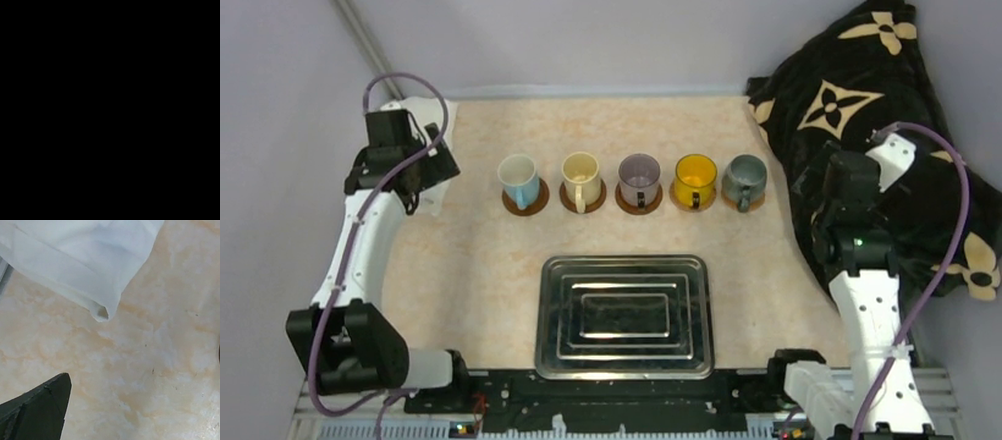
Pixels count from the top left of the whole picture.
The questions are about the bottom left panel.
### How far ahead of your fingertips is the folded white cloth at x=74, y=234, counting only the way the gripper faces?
Approx. 0.208 meters.

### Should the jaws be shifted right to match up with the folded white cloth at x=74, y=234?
Nope.

